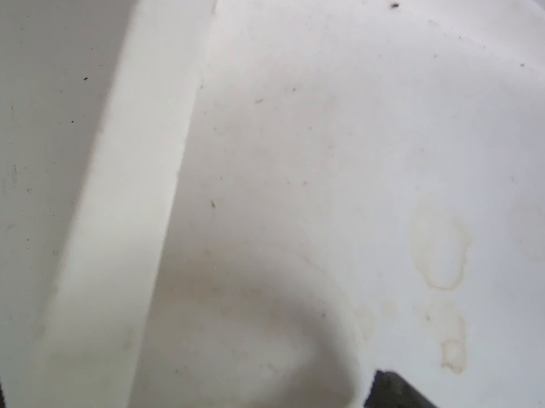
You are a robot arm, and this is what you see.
Input: What depth would a depth sensor at the camera report for pixel [152, 361], in mm? Reply in plain English.
Output: It's 90 mm away.
Input: What distance is pixel [232, 209] from the camera at, in mm? Reply in plain English.
Output: Around 103 mm.
Input: Could you tell me how far apart pixel [282, 117] and pixel [527, 316] really are, in mm? Reply in plain English.
Output: Roughly 116 mm.
Input: Please tell me the depth of pixel [183, 125] as seen from the camera. (in mm) Reply in plain English.
Output: The camera is 80 mm from pixel [183, 125].
Input: Say the depth of pixel [282, 117]. (in mm) Reply in plain English.
Output: I'd estimate 114 mm.
Input: Depth reading at pixel [489, 303], in mm? Reply in plain English.
Output: That's 153 mm.
Input: depth from camera for pixel [527, 316]
(in mm) Reply in plain English.
Output: It's about 162 mm away.
Input: How far does the camera sit from pixel [56, 22], in mm? Reply in plain English.
Output: Approximately 308 mm.
